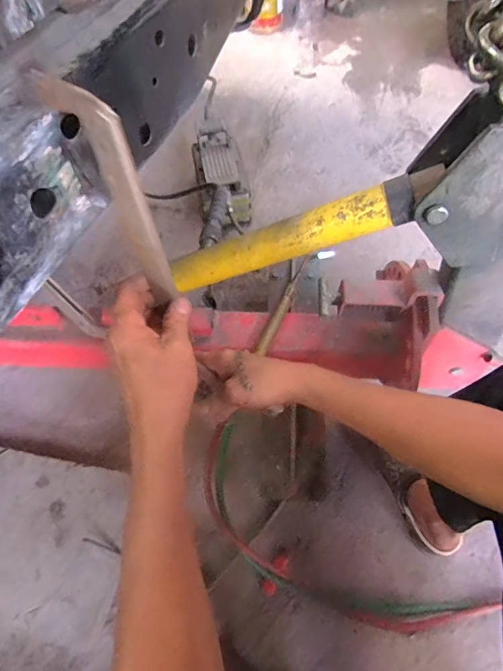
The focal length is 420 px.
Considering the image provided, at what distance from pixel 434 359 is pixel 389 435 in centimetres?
42.5

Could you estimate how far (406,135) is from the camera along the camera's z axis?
136.9 centimetres

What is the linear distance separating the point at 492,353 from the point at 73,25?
737 millimetres

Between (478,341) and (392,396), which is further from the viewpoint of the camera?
(478,341)

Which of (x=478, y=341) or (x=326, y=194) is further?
(x=326, y=194)

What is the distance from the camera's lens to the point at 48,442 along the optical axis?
2.944 ft

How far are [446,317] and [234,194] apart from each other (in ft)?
2.158

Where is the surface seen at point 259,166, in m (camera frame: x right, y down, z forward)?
(0.026, -0.529, 1.313)

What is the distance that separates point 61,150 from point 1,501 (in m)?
0.736

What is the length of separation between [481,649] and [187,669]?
25.21 inches

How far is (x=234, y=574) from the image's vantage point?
733mm

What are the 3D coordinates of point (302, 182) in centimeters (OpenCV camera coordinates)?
(15.7, -46.7, 128.2)

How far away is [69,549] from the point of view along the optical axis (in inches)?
29.51

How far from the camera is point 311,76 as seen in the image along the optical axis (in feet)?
5.237

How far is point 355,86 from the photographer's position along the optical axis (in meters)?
1.561

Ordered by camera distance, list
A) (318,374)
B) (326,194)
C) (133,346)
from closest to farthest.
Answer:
(133,346), (318,374), (326,194)

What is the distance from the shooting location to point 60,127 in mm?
317

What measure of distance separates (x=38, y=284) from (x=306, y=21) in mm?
1961

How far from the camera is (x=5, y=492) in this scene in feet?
2.629

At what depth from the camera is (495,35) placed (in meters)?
0.360

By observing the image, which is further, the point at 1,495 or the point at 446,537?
the point at 1,495

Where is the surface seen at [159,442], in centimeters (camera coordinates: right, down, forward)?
(-7.2, 8.3, 32.5)

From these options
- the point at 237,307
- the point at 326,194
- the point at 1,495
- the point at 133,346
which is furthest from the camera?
the point at 326,194
